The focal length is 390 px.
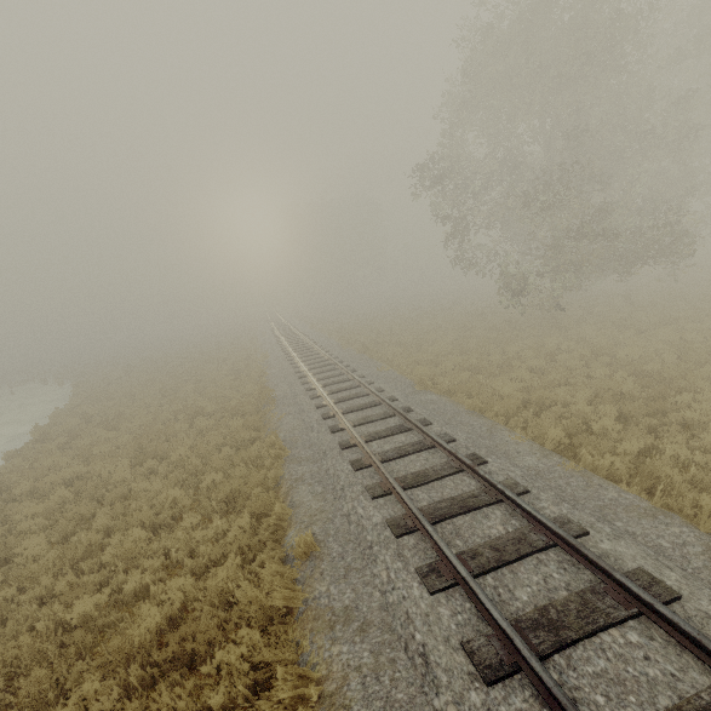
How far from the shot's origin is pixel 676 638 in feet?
12.8

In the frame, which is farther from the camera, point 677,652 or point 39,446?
point 39,446

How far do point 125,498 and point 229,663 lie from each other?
7294mm

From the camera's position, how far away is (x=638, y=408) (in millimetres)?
9612

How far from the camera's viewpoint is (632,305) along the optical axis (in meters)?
21.3

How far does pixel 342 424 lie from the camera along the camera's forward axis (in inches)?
439

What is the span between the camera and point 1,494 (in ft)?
40.3

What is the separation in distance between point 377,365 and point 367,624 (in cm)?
1390

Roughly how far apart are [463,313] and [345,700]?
2801 cm

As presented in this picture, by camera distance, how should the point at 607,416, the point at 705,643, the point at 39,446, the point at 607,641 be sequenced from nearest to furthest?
the point at 705,643, the point at 607,641, the point at 607,416, the point at 39,446

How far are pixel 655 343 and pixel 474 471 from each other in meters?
11.3

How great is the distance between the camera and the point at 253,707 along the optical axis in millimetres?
4365

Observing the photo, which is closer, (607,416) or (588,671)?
(588,671)

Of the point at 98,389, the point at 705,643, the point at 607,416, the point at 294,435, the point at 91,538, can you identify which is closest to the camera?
the point at 705,643

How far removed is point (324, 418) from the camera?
1195cm

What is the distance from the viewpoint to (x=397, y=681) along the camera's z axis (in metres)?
4.13

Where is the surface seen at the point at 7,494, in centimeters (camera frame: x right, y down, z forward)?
(-1065, 428, 1149)

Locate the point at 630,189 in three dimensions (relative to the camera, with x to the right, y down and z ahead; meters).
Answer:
(13.57, -8.16, 19.73)

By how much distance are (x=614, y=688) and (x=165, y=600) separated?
6431 millimetres

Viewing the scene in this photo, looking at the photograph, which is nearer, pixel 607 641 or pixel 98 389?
pixel 607 641
